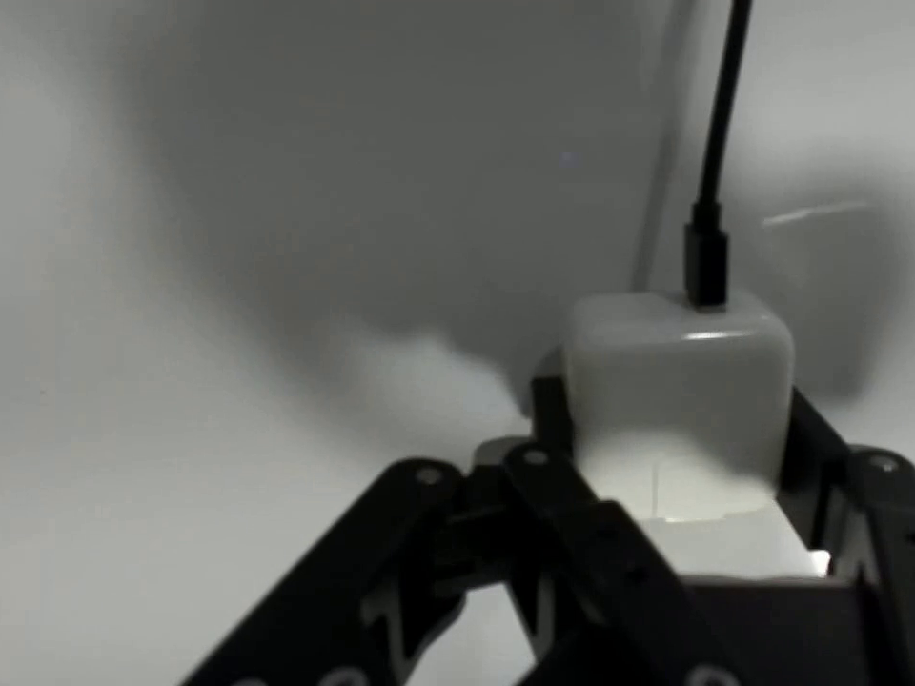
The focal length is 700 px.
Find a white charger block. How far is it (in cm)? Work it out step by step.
Pixel: (677, 370)
Opposite edges: (677, 295), (684, 519)
Size in the image = sqrt((684 - 677)^2 + (519 - 295)^2) = 224 px
Real size ≈ 4.9 cm
Depth = focal length * real size / size in the image = 700 * 4.9 / 224 = 15.3 cm
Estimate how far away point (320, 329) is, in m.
0.185
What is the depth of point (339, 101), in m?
0.169
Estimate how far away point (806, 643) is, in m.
0.085
